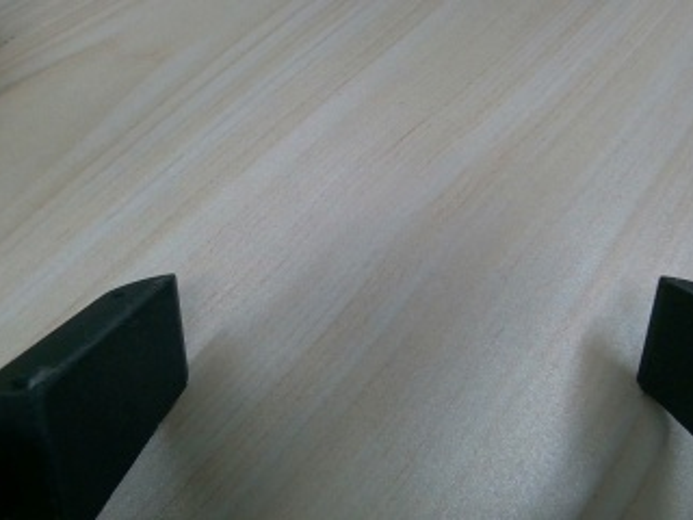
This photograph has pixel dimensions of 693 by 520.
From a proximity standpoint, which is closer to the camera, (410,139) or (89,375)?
(89,375)

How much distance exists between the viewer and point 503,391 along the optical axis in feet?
0.319

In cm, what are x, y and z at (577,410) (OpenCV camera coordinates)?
(4.8, 3.1, 9.5)

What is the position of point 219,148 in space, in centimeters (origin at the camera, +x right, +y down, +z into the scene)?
(-3.4, -3.0, 12.9)

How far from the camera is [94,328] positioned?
66mm

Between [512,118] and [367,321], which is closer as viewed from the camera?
[367,321]

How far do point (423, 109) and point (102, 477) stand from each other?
0.112 meters

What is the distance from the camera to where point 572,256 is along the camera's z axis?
11.0 centimetres

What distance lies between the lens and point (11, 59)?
0.147m

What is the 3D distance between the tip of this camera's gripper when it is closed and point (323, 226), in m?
0.027

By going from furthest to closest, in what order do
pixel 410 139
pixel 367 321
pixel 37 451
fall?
1. pixel 410 139
2. pixel 367 321
3. pixel 37 451

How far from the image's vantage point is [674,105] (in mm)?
129

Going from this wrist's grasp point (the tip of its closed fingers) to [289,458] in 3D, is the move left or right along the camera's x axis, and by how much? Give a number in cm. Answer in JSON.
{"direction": "left", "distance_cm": 2.7}

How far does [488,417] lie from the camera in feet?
0.312

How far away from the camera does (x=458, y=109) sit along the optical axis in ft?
0.430

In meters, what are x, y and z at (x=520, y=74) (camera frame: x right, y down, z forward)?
(0.052, -0.055, 0.136)

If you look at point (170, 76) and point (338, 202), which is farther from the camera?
point (170, 76)

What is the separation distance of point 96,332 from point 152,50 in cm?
11.3

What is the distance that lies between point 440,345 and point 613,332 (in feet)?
0.128

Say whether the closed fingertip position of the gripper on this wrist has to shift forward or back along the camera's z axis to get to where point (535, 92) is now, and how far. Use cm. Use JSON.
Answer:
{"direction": "forward", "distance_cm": 2.0}

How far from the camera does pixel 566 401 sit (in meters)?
0.096

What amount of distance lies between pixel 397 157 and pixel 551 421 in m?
0.074

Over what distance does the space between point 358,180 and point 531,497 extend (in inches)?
3.20

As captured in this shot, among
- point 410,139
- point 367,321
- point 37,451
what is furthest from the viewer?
point 410,139

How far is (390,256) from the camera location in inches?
4.42

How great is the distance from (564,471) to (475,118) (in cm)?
9.1

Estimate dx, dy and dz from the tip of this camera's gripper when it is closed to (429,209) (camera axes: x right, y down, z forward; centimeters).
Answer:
(0.6, -2.0, 0.5)
